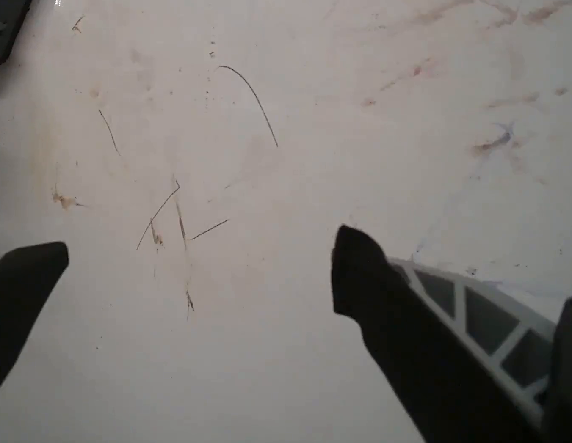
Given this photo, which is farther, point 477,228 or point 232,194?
point 232,194

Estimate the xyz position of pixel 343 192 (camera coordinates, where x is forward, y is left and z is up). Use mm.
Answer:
(218, -30, 14)

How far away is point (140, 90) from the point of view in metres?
0.246

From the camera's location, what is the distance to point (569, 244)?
19.0 centimetres

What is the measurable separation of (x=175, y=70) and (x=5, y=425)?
360 mm

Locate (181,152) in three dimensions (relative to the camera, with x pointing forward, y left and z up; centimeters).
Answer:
(24.4, 6.1, 4.0)

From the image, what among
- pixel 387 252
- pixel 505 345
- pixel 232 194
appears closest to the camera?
pixel 505 345

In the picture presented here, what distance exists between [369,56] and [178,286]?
0.174 metres

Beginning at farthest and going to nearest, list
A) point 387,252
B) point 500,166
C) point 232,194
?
point 232,194 → point 387,252 → point 500,166

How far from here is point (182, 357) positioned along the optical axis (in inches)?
10.46

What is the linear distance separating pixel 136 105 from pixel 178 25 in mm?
59

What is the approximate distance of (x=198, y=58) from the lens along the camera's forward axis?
9.05 inches

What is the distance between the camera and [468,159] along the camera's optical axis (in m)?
0.198

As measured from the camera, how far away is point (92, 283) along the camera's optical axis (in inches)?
11.10

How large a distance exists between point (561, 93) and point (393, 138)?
3.02 inches

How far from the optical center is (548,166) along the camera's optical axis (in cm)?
18.8

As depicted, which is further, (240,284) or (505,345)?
(240,284)

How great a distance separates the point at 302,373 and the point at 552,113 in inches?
7.03

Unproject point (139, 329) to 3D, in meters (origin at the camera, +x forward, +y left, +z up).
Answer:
(0.274, 0.095, -0.075)

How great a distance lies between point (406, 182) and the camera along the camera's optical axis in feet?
0.683

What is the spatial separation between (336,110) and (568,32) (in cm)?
11.1

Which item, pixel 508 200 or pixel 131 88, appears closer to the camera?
pixel 508 200

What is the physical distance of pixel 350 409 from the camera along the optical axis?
23.5 centimetres
